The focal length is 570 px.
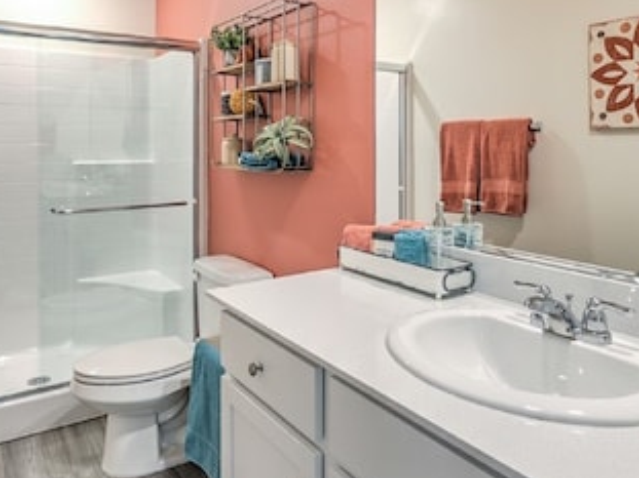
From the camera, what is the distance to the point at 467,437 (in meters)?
0.77

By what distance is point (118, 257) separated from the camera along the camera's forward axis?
3.00 meters

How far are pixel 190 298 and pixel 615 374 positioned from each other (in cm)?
235

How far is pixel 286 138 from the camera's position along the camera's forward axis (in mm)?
2167

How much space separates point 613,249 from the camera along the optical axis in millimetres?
1262

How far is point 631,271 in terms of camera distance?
1.23m

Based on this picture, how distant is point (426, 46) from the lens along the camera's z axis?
1667 millimetres

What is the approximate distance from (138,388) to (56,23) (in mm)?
2397

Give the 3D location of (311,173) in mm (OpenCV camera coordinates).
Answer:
(-35, -256, 2211)

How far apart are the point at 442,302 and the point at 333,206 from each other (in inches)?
30.0

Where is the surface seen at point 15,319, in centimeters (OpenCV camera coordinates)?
(-160, 42, 298)

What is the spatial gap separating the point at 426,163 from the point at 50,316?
7.21ft

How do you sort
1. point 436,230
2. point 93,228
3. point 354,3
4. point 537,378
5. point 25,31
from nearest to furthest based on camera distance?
point 537,378 → point 436,230 → point 354,3 → point 25,31 → point 93,228

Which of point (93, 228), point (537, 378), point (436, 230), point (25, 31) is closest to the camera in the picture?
point (537, 378)

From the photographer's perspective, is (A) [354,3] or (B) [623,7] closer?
(B) [623,7]

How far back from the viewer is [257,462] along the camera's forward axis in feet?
4.34

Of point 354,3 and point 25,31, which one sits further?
point 25,31

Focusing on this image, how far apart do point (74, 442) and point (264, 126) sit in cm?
157

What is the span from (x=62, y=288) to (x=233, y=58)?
147 cm

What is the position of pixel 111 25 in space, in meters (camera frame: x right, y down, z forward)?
(-1.31, -1.34, 3.52)

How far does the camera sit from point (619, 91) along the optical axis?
4.02 feet

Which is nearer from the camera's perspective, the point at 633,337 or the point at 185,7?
the point at 633,337

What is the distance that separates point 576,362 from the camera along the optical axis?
1118 mm
